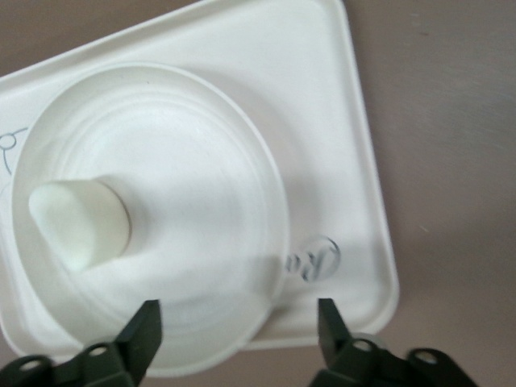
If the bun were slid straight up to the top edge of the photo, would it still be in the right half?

no

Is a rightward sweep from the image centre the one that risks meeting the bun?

no

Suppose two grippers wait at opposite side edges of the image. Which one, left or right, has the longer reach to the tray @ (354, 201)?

left

